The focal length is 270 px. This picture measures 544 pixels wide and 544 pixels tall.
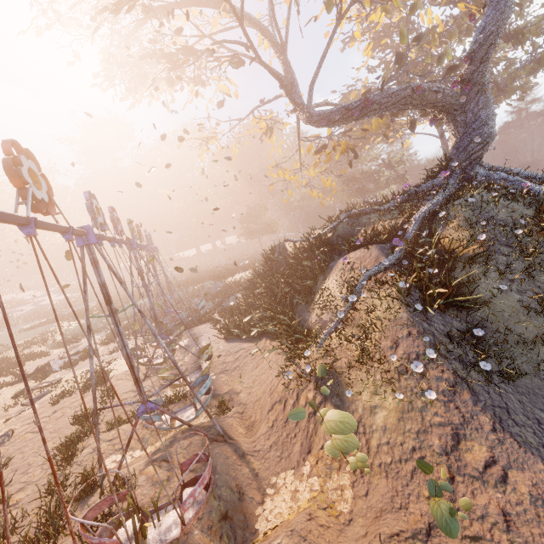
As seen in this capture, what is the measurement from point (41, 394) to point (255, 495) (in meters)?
13.3

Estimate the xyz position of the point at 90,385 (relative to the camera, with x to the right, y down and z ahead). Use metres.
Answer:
(-8.94, 5.59, 13.41)

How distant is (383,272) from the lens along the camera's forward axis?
10.1 m

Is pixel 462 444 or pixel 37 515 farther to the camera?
pixel 37 515

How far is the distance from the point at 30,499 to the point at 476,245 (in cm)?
1470

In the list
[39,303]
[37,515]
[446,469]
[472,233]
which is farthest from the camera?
[39,303]

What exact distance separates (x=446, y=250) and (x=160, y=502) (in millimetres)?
11017

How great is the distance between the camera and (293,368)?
8.46 meters

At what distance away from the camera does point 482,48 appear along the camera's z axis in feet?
36.6

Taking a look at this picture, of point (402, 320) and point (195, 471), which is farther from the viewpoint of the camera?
point (402, 320)

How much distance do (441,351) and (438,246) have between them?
14.1 ft

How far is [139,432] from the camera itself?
29.4ft

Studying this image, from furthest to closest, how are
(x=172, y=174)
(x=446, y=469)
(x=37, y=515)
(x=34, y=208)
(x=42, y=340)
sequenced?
1. (x=172, y=174)
2. (x=42, y=340)
3. (x=37, y=515)
4. (x=446, y=469)
5. (x=34, y=208)

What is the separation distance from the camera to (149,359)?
1435cm

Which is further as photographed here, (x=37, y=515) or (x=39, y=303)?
(x=39, y=303)

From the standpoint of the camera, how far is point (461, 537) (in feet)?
14.7

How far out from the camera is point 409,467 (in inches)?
216

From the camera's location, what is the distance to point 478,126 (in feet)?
39.1

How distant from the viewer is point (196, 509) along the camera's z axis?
5.32 meters

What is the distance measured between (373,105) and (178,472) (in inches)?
654

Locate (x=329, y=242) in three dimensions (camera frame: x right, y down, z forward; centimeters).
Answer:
(297, -152, 1406)

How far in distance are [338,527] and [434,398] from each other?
3.18m

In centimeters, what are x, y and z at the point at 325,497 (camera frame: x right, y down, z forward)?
(114, 477, 575)
